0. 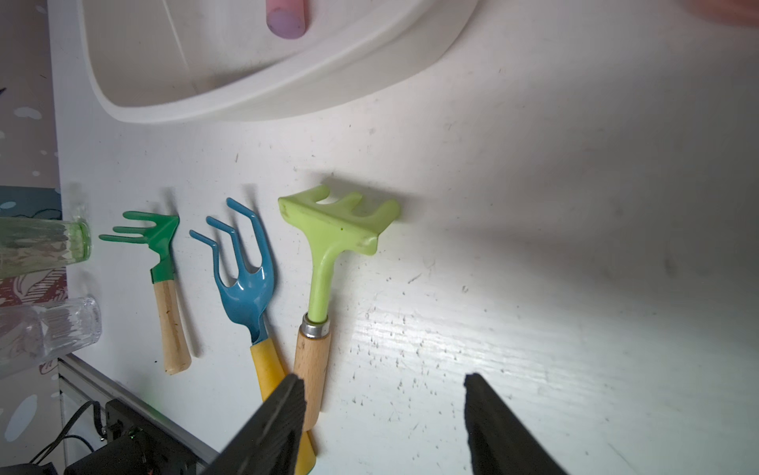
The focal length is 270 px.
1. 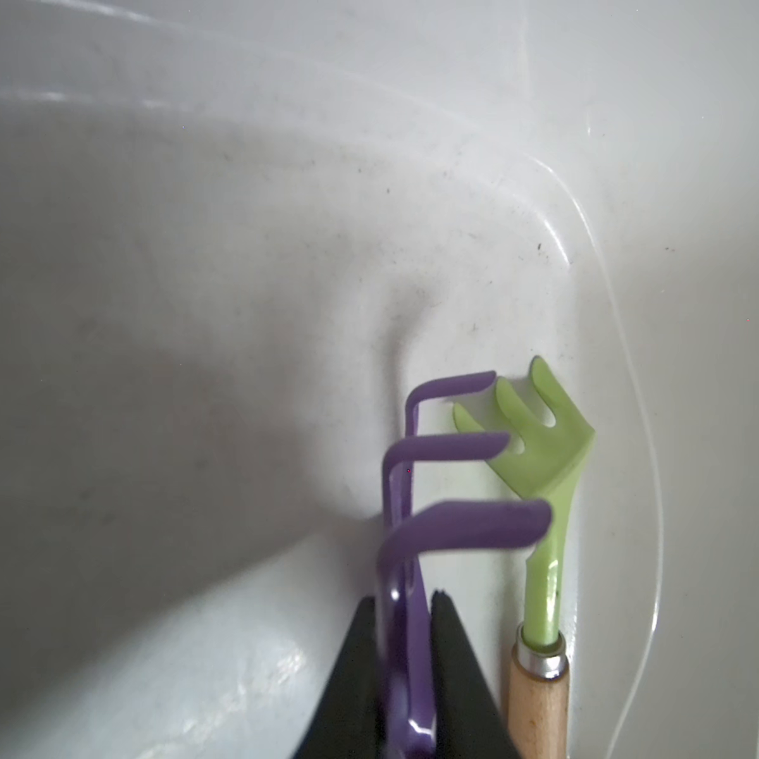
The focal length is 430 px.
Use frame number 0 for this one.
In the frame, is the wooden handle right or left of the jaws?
left
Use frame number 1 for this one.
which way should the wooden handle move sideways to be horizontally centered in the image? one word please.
left
